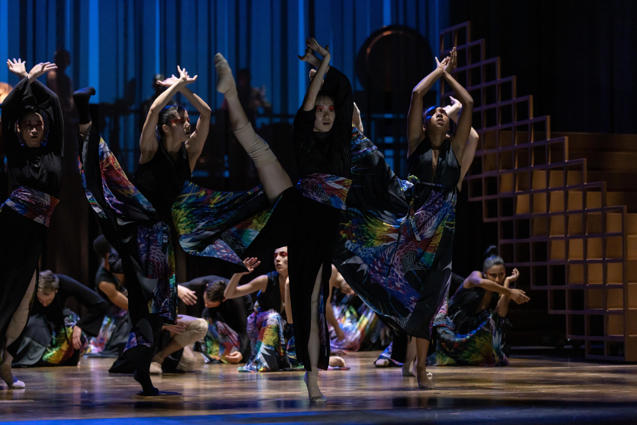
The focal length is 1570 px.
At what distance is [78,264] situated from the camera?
13.9m

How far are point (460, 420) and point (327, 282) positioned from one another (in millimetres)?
1626

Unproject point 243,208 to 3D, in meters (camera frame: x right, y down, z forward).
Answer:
(-0.34, -0.02, 7.19)

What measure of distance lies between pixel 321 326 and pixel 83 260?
7375mm

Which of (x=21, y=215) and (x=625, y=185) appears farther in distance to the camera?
(x=625, y=185)

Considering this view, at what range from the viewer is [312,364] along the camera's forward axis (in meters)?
6.73

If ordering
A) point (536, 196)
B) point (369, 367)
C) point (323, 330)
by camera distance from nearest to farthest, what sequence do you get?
point (323, 330)
point (369, 367)
point (536, 196)

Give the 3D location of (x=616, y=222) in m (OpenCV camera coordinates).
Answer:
(2.17, 0.07, 11.42)

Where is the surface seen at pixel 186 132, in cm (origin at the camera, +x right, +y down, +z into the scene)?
(-64, -39, 765)

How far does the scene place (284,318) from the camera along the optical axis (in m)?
10.8

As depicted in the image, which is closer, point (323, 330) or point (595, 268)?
point (323, 330)

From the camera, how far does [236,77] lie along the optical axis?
14.4 m

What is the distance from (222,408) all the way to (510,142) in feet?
24.2

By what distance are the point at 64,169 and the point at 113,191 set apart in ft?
20.5

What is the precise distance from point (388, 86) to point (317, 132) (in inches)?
322

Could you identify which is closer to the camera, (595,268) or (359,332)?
(595,268)

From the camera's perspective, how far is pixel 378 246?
8.58 meters

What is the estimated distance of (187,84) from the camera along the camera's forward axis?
24.2 feet

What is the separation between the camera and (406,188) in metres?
9.12

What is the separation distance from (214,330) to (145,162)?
472 cm

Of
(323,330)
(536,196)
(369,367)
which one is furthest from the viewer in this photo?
(536,196)

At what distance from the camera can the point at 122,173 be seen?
7.72 m

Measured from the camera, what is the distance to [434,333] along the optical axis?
897cm
